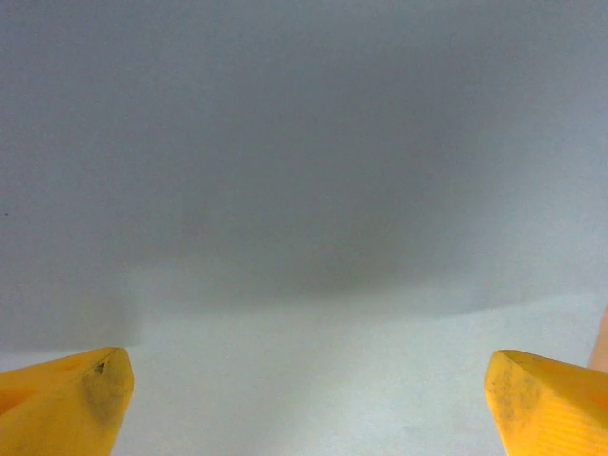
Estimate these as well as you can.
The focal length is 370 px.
lens-to-paper at pixel (304, 237) distance	9.7 cm
the spot at pixel (493, 297) camera range	10.8 cm
true distance the paper at pixel (304, 237) to the spot at pixel (493, 297)	5.9 cm
the spot at pixel (41, 429) camera depth	6.4 cm
the spot at pixel (41, 247) distance from viewpoint	9.3 cm
nearest to cam (the spot at pixel (588, 34)|the spot at pixel (366, 377))	The spot at pixel (588, 34)
